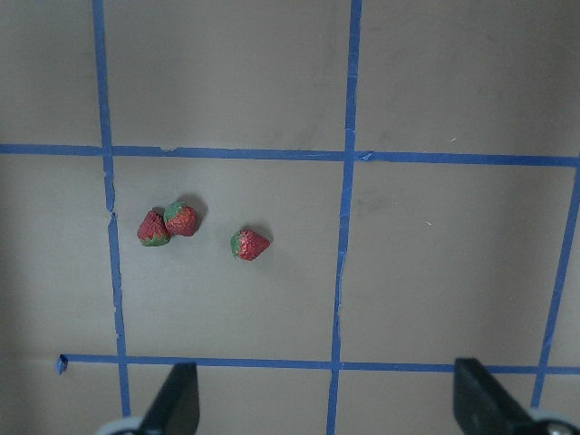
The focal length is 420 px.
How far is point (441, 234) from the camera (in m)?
0.439
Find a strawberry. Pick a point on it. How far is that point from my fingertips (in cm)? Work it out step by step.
Where the fingertips would meet: pixel (323, 370), depth ~ 16.0 cm
Strawberry: pixel (151, 233), depth ~ 41.2 cm
Forward = object depth - fingertip depth = 41.2 - 16.0 = 25.2 cm
Right of the fingertips ~ -14.9 cm
Down from the fingertips ~ -4.4 cm
Total distance = sqrt(forward**2 + right**2 + down**2) = sqrt(25.2**2 + (-14.9)**2 + (-4.4)**2) = 29.6 cm
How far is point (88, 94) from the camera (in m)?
0.408
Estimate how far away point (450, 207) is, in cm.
43.2
